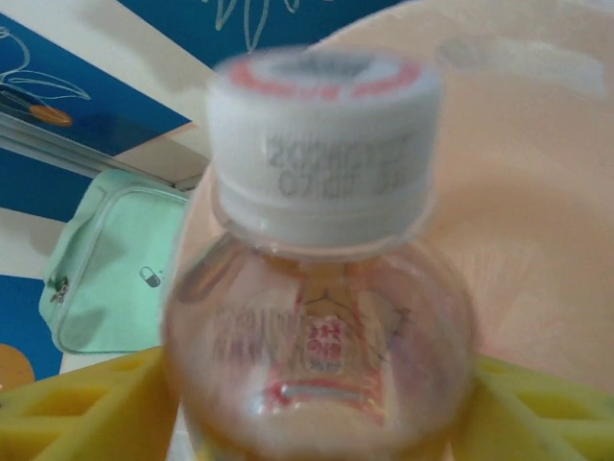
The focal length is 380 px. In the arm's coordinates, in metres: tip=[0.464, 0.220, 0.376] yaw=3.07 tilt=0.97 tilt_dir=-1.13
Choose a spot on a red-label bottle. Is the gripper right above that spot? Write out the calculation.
Red-label bottle: at (317, 318)
Spot straight below the gripper: (310, 365)
Offset right in the image ≈ 0.013 m
Offset up in the image ≈ 0.010 m
Image right, in the arm's axes = (cos(yaw), sin(yaw)) = (cos(3.07), sin(3.07)) = (-0.997, 0.072)
Image up, in the arm's axes = (-sin(yaw), cos(yaw)) = (-0.072, -0.997)
Move = offset right × image right + offset up × image up = 0.013 × (-0.997, 0.072) + 0.010 × (-0.072, -0.997) = (-0.014, -0.009) m
Goal = tip + move = (0.464, 0.220) + (-0.014, -0.009) = (0.450, 0.211) m
Length of the move = √((-0.014)² + (-0.009)²) = 0.017 m
Lined up (within 0.02 m)? 0.017 < 0.02, so yes
